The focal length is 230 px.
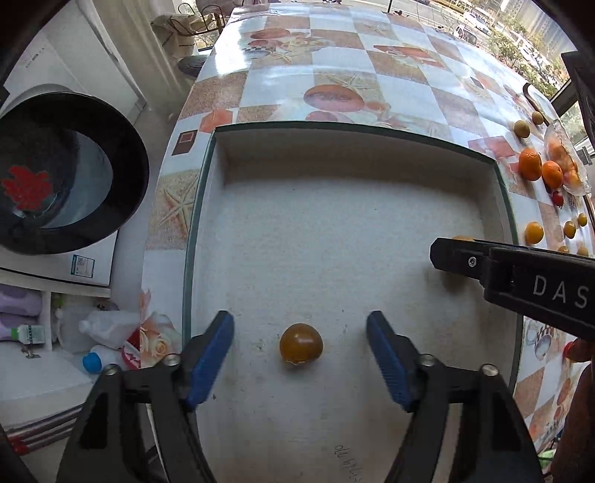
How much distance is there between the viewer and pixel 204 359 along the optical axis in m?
0.075

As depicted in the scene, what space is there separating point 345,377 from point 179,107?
114.6cm

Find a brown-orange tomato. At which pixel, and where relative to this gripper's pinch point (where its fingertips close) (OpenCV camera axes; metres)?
(301, 343), offset (0.001, 0.010, -0.022)

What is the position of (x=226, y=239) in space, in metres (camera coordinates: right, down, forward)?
(-0.046, -0.009, 0.139)

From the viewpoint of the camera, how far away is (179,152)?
158 mm

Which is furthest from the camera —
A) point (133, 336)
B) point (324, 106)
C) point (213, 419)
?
point (133, 336)

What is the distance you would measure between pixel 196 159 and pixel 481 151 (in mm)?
265

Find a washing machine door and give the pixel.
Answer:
[56, 175]

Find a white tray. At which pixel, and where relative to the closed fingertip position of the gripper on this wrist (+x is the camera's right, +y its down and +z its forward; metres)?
[335,238], offset (0.022, -0.044, 0.008)

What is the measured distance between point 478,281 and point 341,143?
0.466 feet

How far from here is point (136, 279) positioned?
676mm

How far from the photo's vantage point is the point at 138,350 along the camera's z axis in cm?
48.7

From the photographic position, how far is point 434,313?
0.129 meters

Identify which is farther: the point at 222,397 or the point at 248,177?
the point at 248,177

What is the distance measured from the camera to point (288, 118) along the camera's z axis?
0.161 meters

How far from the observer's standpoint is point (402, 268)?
13.5 cm

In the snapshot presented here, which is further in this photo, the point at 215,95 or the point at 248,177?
the point at 215,95

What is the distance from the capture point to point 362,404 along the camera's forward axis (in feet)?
0.385

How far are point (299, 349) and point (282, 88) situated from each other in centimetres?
20.8

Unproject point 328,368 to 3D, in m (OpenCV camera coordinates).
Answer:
(0.017, 0.068, 0.123)
